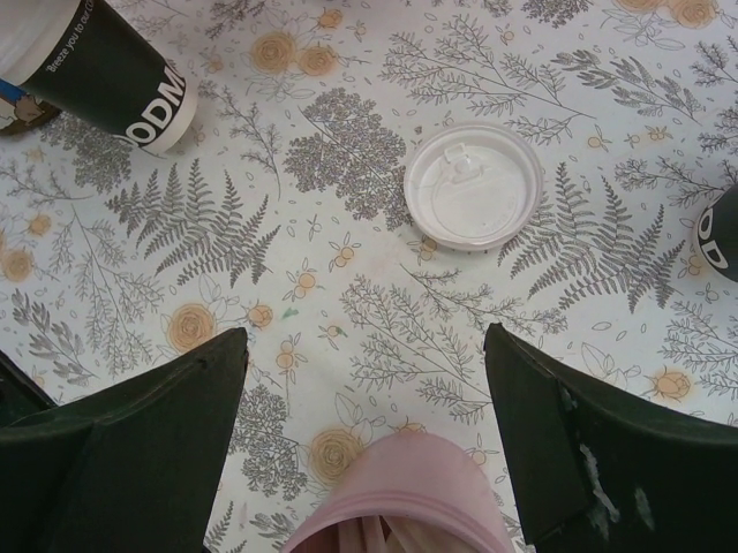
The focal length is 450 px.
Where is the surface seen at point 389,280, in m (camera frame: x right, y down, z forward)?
(0.014, -0.001, 0.331)

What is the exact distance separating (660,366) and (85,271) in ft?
1.434

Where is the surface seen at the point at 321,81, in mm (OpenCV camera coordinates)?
(-39, -163, 366)

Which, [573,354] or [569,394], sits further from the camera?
[573,354]

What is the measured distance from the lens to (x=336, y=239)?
0.342 meters

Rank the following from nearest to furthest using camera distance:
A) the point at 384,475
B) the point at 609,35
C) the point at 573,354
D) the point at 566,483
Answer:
the point at 566,483, the point at 384,475, the point at 573,354, the point at 609,35

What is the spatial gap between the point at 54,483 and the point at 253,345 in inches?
11.19

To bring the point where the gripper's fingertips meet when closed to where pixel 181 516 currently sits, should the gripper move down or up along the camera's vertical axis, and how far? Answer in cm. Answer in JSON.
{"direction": "down", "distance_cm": 3.3}

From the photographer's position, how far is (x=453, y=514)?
16.8 centimetres

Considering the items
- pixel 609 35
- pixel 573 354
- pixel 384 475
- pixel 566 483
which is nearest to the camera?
pixel 566 483

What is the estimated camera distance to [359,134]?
35.3cm

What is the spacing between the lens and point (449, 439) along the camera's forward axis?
12.07 inches

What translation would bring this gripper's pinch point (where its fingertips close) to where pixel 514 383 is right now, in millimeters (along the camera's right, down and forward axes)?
(40, 8, -30)

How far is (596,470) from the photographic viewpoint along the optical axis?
7.7 centimetres

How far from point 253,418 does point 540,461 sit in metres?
0.267

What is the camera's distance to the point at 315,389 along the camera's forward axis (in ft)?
1.071

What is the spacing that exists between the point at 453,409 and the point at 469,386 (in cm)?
1.9

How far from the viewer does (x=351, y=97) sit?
1.179 ft

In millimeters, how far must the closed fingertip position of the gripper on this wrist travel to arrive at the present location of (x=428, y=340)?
177

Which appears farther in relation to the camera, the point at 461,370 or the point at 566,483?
the point at 461,370

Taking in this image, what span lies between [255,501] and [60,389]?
18.4cm

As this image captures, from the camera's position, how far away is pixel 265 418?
329 millimetres

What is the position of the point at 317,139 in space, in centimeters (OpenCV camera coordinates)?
(-4.1, -11.2, 35.8)

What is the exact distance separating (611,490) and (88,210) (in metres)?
0.427

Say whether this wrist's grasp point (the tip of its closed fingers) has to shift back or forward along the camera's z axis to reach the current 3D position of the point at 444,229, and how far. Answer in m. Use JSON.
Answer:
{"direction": "forward", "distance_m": 0.166}

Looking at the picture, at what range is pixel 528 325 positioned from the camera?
0.310 metres

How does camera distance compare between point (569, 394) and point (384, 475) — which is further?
point (384, 475)
